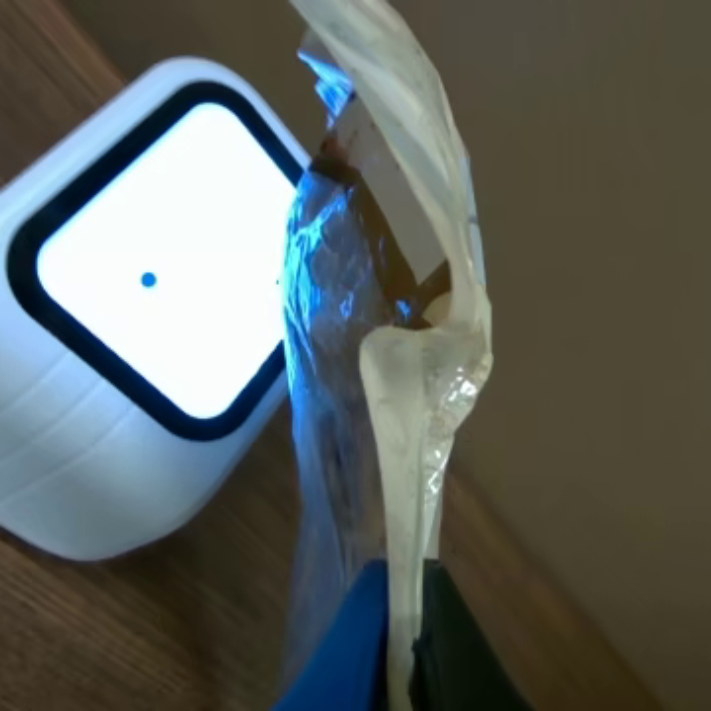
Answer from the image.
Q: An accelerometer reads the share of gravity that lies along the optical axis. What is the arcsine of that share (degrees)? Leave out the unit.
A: 40
